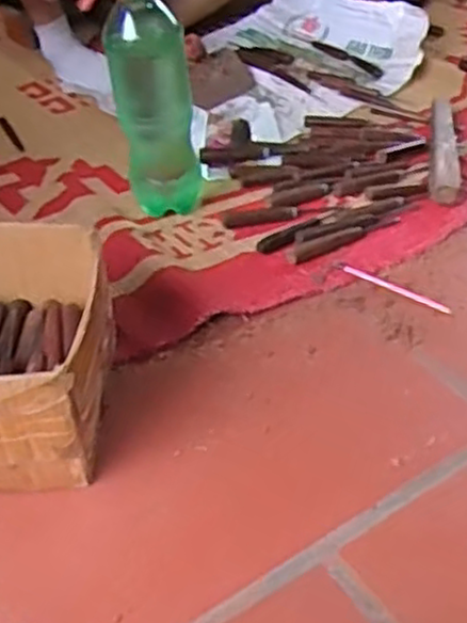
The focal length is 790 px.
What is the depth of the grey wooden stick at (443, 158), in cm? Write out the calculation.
Opposite edges: (444, 100), (444, 205)
True size ≈ 17.0 cm
Size in the image = 205 − 100 = 105 px
Depth = focal length × true size / size in the image = 790 × 17.0 / 105 = 127.9 cm
